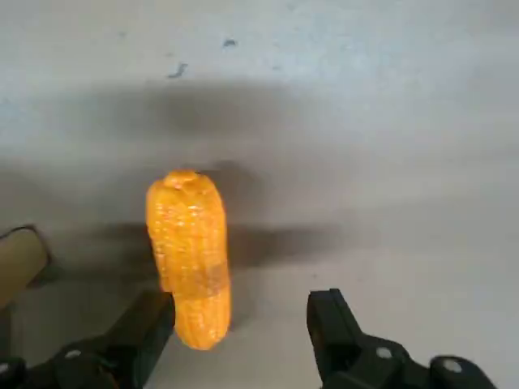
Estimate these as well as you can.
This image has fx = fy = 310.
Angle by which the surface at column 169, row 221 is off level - 12 deg
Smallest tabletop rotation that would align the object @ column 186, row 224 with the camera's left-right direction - 85 deg
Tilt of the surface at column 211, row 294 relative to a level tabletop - 32 deg
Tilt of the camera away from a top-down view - 18 deg
